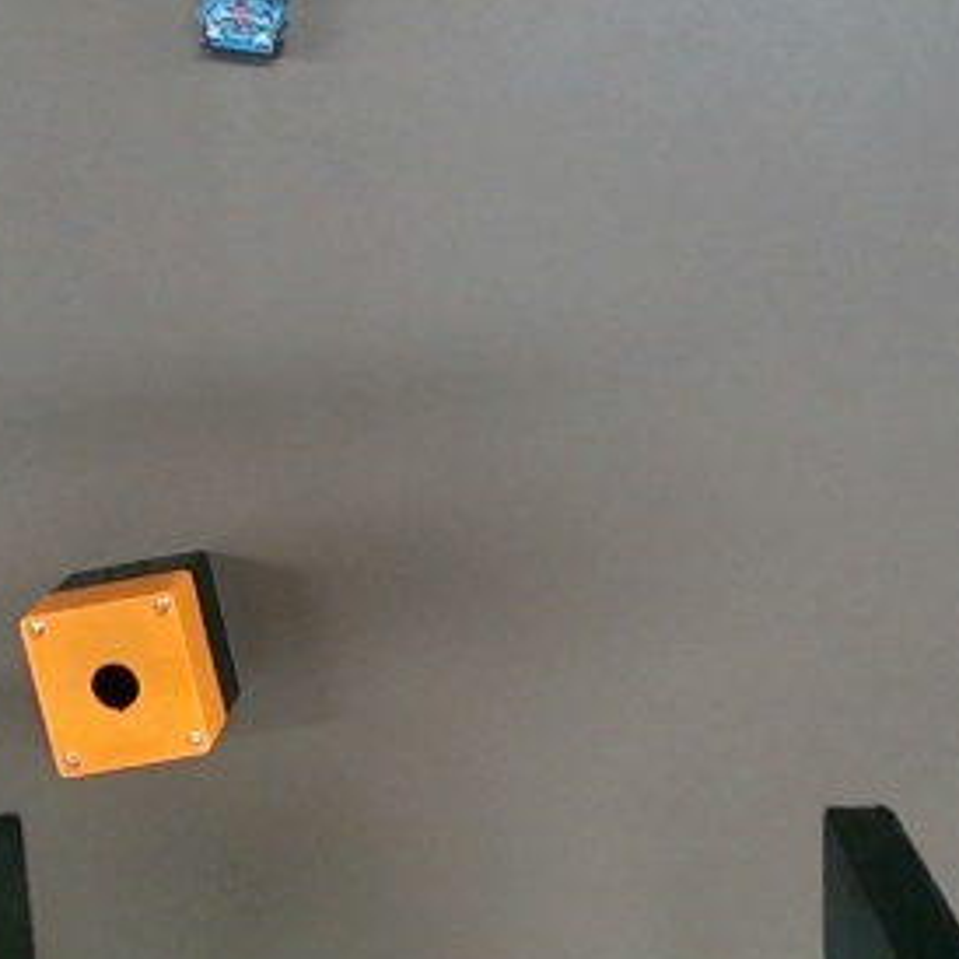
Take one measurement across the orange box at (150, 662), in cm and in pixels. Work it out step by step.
Actual span ≈ 8.5 cm
Endpoints: (38, 684), (227, 647)
Span in the image = √((227 - 38)² + (684 - 647)²) = 193 px
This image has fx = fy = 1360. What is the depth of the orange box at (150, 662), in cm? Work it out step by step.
Distance = focal length · actual span / span in the image = 1360 · 8.5 / 193 = 59.9 cm
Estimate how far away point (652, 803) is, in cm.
67.4
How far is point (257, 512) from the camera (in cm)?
65.7
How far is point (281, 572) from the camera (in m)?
0.66
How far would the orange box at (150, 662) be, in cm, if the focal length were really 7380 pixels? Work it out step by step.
Distance = focal length · actual span / span in the image = 7380 · 8.5 / 193 = 325.0 cm
